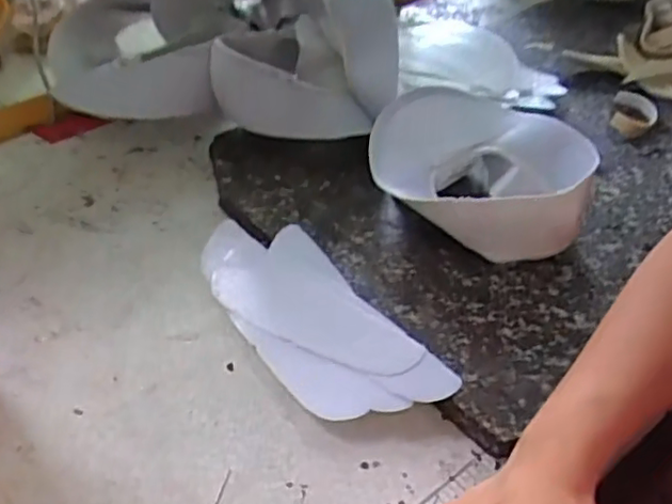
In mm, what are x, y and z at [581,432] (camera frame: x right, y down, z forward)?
(127, 93, 360)

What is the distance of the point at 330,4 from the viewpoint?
1.890 feet

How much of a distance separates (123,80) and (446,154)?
0.294 metres

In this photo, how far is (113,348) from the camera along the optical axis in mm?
453

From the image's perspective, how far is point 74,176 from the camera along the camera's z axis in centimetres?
57.9

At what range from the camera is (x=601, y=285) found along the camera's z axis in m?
0.496

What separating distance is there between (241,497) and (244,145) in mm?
301

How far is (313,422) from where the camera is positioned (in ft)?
1.380

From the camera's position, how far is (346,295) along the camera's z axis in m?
0.475

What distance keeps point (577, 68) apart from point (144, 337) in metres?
0.527

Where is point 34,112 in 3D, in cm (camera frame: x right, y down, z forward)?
(-27.4, -12.7, 63.4)

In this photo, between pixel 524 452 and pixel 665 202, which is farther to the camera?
pixel 665 202

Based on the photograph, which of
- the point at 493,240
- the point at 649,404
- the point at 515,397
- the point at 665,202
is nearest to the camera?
the point at 649,404

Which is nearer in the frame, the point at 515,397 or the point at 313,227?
the point at 515,397

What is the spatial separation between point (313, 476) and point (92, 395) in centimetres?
14.5

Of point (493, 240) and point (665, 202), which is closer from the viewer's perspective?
point (493, 240)

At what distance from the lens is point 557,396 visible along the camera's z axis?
1.280 feet

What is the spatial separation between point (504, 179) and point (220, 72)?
240 millimetres

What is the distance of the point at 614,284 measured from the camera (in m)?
0.498

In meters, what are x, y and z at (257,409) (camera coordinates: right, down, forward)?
(-0.048, 0.097, 0.429)

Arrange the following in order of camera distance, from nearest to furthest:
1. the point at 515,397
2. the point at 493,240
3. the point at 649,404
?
the point at 649,404 → the point at 515,397 → the point at 493,240

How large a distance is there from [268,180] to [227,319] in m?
0.134

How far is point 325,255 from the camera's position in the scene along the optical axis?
49.9 centimetres
